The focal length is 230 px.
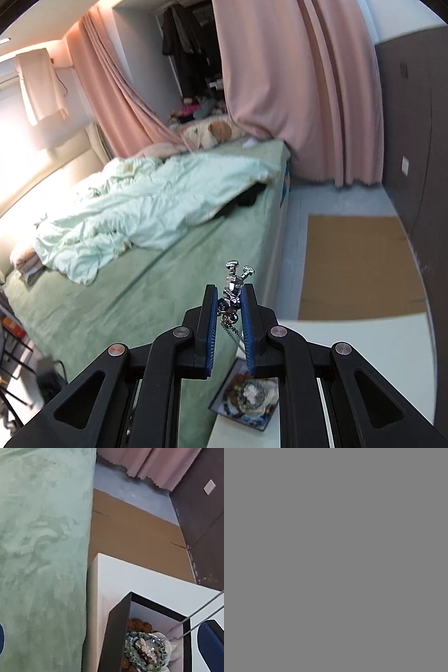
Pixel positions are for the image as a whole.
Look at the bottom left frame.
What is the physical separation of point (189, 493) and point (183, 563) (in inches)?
23.75

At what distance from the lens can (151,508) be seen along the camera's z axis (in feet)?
5.255

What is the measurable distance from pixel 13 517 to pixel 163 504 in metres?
1.531

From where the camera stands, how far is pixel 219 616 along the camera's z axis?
0.444 metres

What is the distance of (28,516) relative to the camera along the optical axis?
0.377 metres

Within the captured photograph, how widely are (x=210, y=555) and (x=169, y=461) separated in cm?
81.4

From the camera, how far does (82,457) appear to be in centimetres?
64.2

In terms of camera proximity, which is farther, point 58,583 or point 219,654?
point 58,583

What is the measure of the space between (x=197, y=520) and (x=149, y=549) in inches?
17.49

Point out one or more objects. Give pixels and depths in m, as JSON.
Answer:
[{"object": "black box", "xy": [120, 653], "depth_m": 0.238}]

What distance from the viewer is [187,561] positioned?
136.7 cm

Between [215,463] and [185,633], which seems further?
[215,463]

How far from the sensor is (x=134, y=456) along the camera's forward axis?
158.0 cm

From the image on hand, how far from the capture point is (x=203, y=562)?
1270mm

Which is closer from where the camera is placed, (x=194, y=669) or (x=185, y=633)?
(x=185, y=633)

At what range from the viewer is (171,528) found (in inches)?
60.71

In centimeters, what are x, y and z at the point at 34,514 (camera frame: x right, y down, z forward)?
(-13.5, -7.9, 38.6)

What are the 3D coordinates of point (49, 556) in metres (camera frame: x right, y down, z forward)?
(-0.095, -0.005, 0.344)
